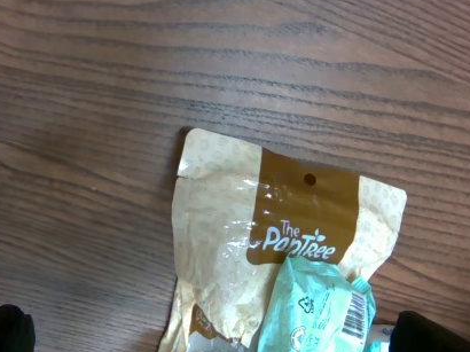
1. If this photo were mirrored side-to-side, on which side of centre would the teal packet @ (x=320, y=314) be: left or right?
1) left
2) right
1
2. Which direction in the picture, left or right, would the teal packet @ (x=320, y=314) travel if it were pushed directly toward the gripper?
1) left
2) right
1
